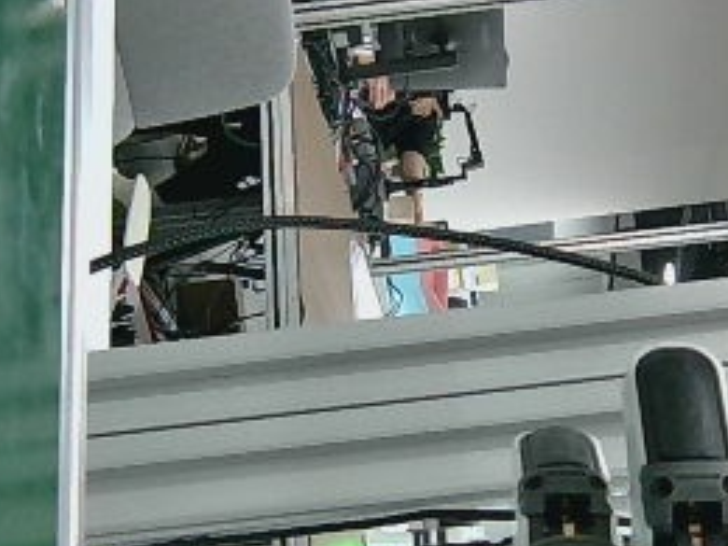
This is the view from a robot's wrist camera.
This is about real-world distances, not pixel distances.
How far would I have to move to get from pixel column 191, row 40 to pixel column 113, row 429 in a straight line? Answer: 148.7 cm
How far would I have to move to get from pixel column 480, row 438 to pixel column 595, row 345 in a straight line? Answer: 4.9 cm
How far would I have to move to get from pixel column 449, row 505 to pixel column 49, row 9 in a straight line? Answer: 20.0 cm
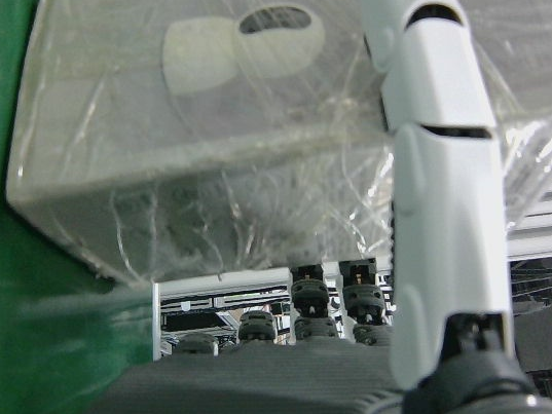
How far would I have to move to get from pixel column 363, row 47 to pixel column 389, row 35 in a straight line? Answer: 3.6 cm
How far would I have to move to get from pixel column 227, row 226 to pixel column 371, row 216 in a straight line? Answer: 4.7 cm
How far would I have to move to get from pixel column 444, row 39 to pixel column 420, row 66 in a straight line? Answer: 0.8 cm
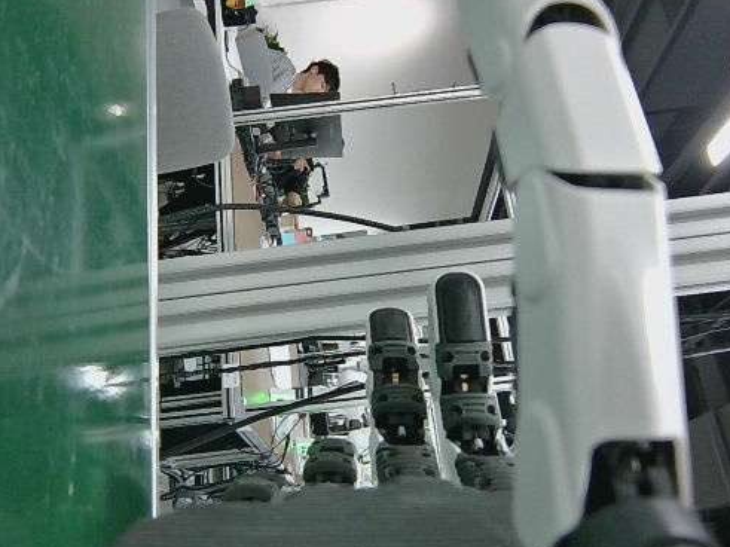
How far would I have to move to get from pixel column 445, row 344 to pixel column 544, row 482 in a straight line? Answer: 15.7 cm
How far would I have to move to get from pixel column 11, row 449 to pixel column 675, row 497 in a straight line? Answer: 16.0 cm
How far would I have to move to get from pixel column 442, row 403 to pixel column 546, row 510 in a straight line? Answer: 14.2 cm
